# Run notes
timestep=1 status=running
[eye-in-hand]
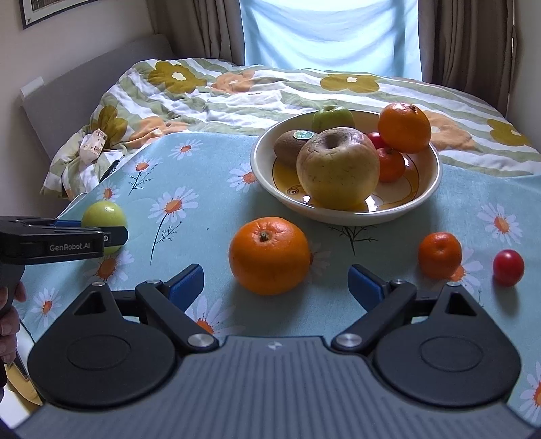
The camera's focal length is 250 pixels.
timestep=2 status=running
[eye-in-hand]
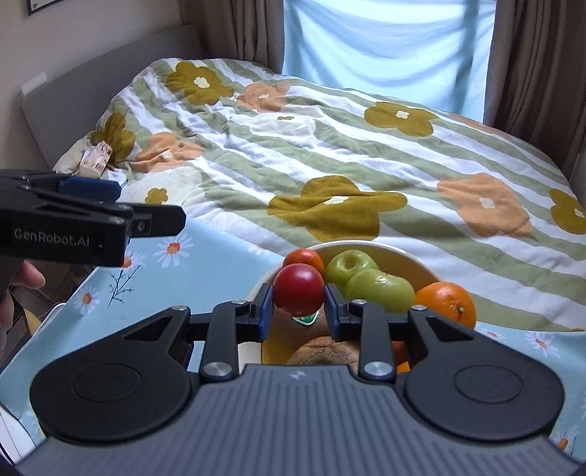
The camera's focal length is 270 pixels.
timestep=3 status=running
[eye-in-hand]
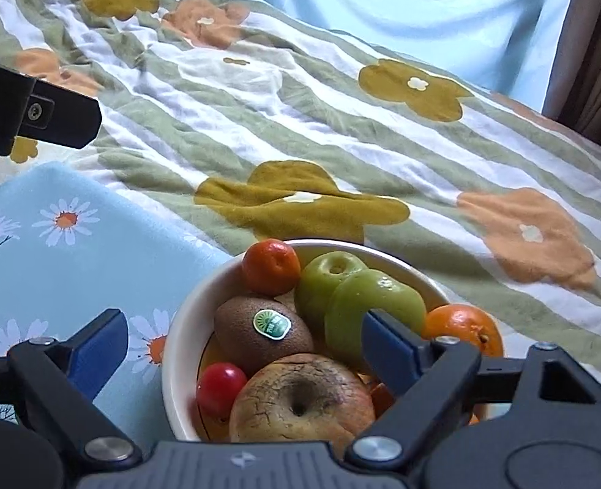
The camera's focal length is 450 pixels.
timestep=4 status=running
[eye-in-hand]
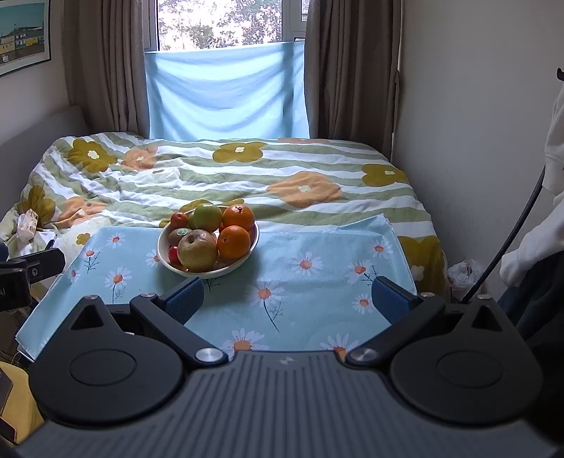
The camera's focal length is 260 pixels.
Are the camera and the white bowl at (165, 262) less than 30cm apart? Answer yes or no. no
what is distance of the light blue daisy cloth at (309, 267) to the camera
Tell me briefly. It's roughly 46.1cm from the lens.
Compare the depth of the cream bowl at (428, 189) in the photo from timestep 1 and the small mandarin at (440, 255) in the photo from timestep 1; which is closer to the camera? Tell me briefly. The small mandarin is in front.
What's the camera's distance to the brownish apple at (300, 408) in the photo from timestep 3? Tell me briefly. About 20.6cm.
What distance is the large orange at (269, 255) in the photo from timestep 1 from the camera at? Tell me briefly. Estimated at 15.9cm.
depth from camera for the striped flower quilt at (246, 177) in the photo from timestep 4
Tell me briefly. Around 111.3cm.
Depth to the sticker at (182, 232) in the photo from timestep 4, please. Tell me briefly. It's roughly 47.2cm from the lens.
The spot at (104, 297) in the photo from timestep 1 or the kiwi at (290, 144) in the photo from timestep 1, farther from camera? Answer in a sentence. The kiwi at (290, 144) in the photo from timestep 1 sits farther back.
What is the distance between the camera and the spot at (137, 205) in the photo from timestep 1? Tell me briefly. Maybe 28.1cm.
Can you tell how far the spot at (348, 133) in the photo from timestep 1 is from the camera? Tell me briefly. It's roughly 19.6cm from the lens.
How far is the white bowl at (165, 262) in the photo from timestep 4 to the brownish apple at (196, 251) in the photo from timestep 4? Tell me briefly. ~6.9cm
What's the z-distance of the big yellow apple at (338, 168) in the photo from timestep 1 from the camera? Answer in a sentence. The big yellow apple at (338, 168) in the photo from timestep 1 sits about 18.2cm away.
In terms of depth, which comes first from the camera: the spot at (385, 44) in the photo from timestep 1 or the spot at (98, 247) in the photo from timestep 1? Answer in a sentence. Pretty sure it's the spot at (98, 247) in the photo from timestep 1.
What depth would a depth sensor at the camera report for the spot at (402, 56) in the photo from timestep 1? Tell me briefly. 115.1cm or so.
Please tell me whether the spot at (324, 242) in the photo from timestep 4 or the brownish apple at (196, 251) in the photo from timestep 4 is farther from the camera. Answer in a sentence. The spot at (324, 242) in the photo from timestep 4 is the farther one.
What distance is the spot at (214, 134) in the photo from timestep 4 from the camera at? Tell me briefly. Roughly 170.5cm from the viewpoint.
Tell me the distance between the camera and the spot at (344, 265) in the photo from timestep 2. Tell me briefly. Its depth is about 23.1cm.
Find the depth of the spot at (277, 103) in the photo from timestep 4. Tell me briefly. Roughly 162.8cm from the viewpoint.
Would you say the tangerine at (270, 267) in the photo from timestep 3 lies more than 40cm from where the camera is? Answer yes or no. no
